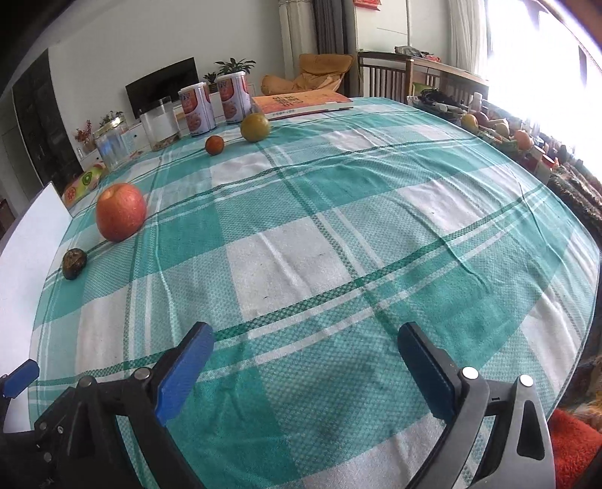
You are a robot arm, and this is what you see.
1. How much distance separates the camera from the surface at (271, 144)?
Maybe 31.4 cm.
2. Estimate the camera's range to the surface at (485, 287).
13.2 cm, roughly.
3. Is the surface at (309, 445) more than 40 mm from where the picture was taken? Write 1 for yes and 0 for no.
1
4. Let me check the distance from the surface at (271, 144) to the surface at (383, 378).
I get 32.6 cm.
